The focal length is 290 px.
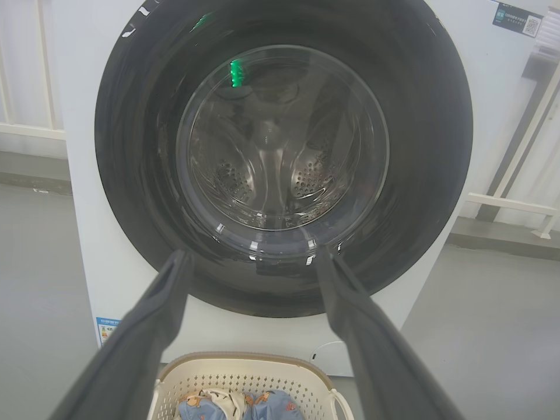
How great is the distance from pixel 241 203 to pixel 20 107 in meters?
1.281

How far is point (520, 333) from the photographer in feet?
2.996

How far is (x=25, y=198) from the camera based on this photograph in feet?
3.704

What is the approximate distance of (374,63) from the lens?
13.74 inches

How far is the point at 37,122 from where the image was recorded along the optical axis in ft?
3.824

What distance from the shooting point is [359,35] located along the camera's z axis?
0.333 metres

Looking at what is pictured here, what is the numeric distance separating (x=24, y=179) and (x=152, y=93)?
4.112ft

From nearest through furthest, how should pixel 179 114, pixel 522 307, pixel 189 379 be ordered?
pixel 179 114, pixel 189 379, pixel 522 307

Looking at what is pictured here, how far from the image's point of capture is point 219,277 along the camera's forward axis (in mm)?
449

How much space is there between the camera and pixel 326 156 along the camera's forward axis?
0.448 meters

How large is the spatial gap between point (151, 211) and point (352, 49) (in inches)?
13.07

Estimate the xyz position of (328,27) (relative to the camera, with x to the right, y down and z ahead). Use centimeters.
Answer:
(5.4, -20.4, 33.1)

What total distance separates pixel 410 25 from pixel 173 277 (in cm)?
36.4

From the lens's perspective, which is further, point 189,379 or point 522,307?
point 522,307

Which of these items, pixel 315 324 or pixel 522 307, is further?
pixel 522 307

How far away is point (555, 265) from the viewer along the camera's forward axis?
1.415 meters

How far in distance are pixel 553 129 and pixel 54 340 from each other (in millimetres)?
2102

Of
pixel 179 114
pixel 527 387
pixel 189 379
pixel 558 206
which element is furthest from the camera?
pixel 558 206

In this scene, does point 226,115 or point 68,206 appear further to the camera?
point 68,206

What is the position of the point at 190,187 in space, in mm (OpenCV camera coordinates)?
(-134, -34, 428)

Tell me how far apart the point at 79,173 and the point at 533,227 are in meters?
2.082

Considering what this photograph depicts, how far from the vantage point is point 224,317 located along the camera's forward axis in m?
0.520

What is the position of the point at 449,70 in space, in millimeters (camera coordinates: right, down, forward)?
(192, -158, 339)
